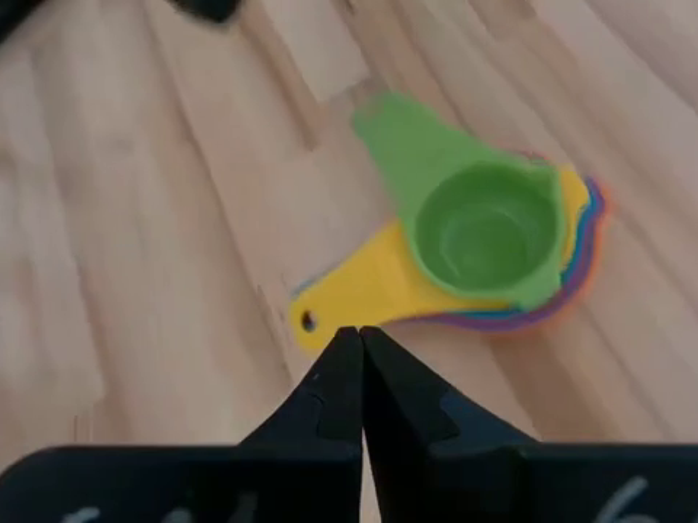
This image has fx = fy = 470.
Give the depth of the green cup at x=483, y=231 relative to the camera. [inches] Round it. -> 8 inches
I want to know how far the green cup at x=483, y=231 is from the spot at x=211, y=61. [inches] Round it. -> 11 inches
I need the depth offset of the spot at x=74, y=67 relative to the spot at x=650, y=336, please. [inches] Round it. -> 8 inches
I want to know how far the spot at x=211, y=61 is from the camera. [inches] Round it. -> 14 inches
Along the viewing direction, how far away is the spot at x=0, y=146? [inches] Round it. -> 17 inches
For this image, determine the depth of the spot at x=359, y=111. [inches] Round it. -> 12 inches
Is the spot at x=573, y=369 or the spot at x=150, y=337 the nearer one? -> the spot at x=573, y=369
